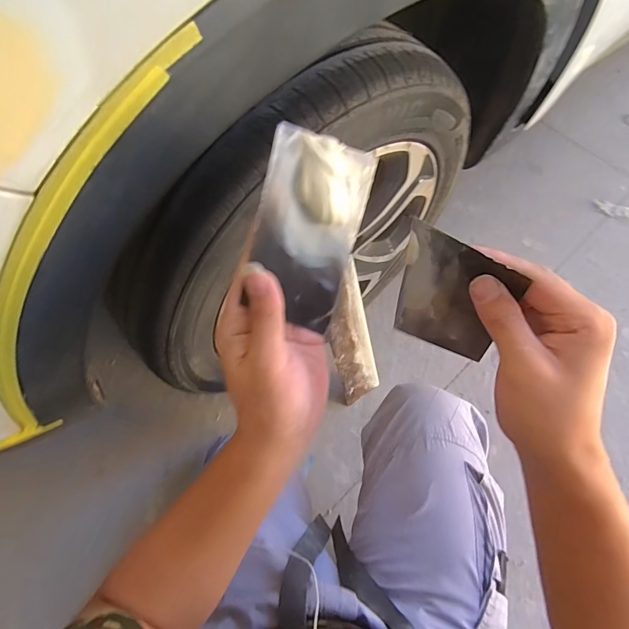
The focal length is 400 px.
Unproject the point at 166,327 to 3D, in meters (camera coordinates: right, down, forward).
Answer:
(-0.176, 0.016, 0.478)

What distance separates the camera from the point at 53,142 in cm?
22.5

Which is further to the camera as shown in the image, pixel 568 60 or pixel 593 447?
pixel 568 60

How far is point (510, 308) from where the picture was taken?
0.241 m

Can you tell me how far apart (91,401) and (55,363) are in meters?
0.136

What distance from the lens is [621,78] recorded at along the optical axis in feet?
4.371

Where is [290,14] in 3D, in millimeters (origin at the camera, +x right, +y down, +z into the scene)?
(-15, -193, 259)

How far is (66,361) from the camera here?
1.214 feet

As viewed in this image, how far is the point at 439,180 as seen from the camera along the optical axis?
27.32 inches

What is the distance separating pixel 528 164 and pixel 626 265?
38.1cm

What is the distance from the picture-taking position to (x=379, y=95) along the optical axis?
0.428m

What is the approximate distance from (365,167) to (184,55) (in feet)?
0.409

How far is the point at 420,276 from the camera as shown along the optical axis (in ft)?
0.910

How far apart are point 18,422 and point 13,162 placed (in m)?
0.323

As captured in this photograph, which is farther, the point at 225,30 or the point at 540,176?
the point at 540,176

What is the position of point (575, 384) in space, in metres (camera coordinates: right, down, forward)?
(0.148, 0.039, 0.228)

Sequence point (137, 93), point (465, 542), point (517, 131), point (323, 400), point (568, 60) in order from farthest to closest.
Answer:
point (517, 131)
point (568, 60)
point (465, 542)
point (323, 400)
point (137, 93)

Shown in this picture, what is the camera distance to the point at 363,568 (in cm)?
51.4

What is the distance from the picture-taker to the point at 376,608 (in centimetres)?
47.1

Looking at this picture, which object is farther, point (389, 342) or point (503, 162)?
point (503, 162)

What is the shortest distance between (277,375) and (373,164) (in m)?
0.152

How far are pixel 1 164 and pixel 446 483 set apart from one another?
0.546 m

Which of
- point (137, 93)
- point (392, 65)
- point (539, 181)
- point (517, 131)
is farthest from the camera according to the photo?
point (539, 181)
